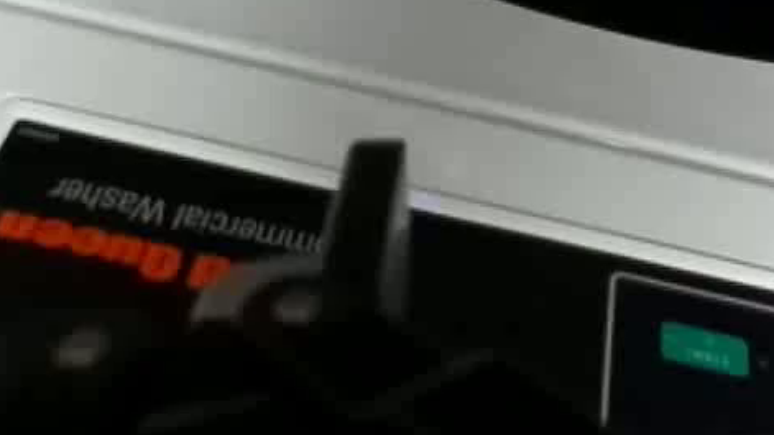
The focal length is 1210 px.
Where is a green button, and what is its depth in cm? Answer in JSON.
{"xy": [694, 347], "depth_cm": 31.0}
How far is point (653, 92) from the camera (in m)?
0.39
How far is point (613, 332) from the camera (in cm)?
30.8
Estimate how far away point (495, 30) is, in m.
0.40
